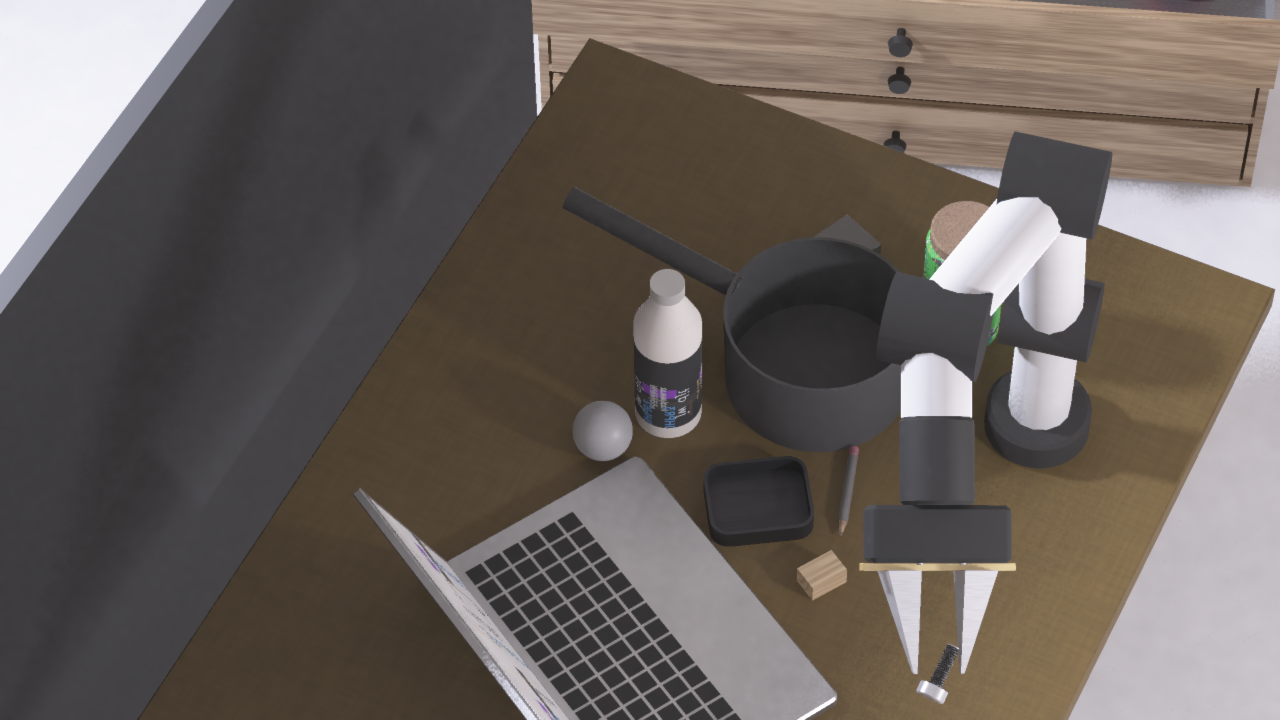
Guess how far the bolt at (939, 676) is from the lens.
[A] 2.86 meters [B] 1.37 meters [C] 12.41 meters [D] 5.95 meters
[A]
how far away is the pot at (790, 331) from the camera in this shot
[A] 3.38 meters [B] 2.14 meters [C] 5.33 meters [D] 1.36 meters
[A]
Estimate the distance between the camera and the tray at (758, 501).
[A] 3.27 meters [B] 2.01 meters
[A]
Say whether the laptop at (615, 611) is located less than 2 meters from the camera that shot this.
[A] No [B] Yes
[A]
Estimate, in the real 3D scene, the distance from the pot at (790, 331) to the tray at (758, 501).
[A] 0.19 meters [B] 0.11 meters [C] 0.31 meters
[A]
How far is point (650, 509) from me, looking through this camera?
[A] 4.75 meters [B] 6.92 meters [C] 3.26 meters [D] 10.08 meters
[C]
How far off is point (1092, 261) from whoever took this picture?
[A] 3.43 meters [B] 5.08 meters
[A]
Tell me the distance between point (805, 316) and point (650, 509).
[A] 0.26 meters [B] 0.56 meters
[A]
